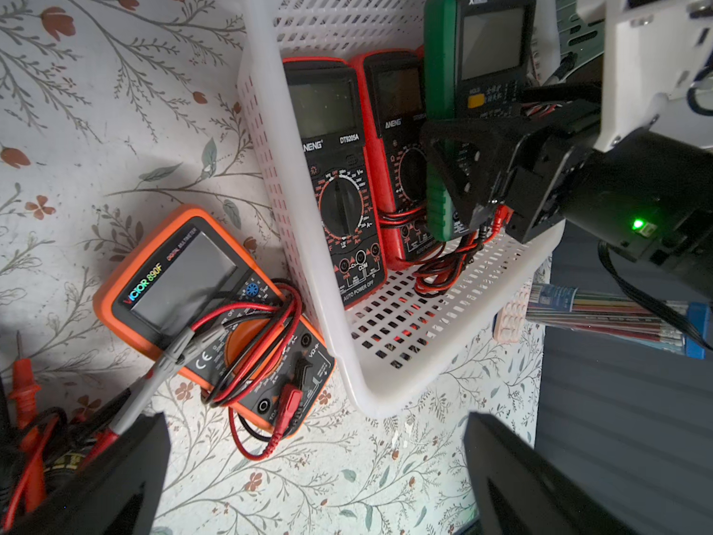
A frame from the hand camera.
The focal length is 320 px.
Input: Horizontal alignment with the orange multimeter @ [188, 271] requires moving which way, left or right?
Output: Left
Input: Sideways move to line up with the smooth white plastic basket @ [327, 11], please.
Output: Right by 0.010 metres
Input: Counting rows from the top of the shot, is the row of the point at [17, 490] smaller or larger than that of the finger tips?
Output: Larger
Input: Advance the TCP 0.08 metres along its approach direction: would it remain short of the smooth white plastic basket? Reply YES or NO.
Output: YES
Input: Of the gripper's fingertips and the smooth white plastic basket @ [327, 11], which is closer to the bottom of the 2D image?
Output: The gripper's fingertips
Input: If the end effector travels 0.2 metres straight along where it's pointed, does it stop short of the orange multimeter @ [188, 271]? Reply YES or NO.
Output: NO
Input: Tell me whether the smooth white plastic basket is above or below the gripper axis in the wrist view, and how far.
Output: Up by 0.125 metres
